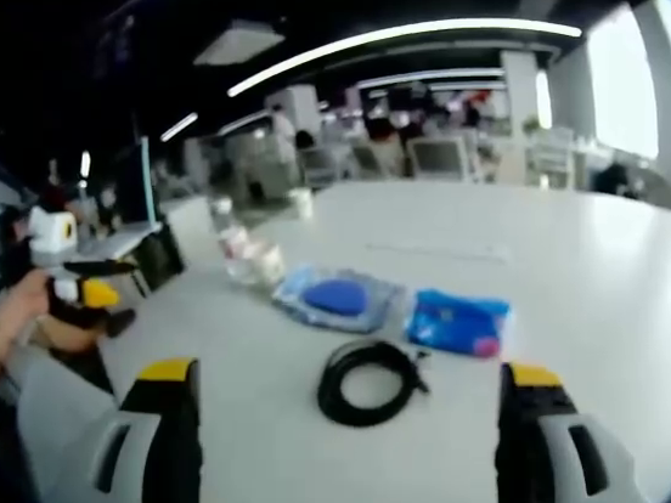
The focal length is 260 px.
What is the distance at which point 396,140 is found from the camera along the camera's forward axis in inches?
80.56

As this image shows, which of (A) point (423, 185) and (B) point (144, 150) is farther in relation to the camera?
(A) point (423, 185)

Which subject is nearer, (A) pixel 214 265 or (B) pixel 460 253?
(B) pixel 460 253

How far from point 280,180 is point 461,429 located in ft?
13.122

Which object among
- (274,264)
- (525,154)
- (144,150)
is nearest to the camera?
(274,264)

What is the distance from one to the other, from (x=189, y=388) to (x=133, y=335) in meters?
0.515

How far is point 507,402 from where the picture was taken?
0.067 m

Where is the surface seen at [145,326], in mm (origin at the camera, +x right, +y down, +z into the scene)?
(-410, 160, 428)

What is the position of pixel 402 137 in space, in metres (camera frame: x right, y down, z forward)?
(0.528, -0.901, 1.856)

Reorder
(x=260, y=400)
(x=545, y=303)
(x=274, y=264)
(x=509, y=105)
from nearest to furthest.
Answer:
(x=260, y=400) < (x=545, y=303) < (x=274, y=264) < (x=509, y=105)

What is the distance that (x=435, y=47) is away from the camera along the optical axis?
376.3 cm

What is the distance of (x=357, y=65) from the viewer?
433.3 cm

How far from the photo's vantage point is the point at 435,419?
20.3 centimetres

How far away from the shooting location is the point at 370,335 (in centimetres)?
33.2

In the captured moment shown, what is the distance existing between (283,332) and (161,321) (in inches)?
11.80

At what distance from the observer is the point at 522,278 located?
35.2 cm

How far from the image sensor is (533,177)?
2.228m

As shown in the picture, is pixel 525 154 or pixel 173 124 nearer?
pixel 525 154

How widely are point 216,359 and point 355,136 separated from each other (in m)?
3.516

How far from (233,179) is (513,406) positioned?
5.073 m

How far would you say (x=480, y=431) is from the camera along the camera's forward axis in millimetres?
173

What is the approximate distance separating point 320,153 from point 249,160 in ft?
7.085

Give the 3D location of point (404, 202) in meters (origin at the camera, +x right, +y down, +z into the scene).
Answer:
(0.220, -0.158, 0.798)
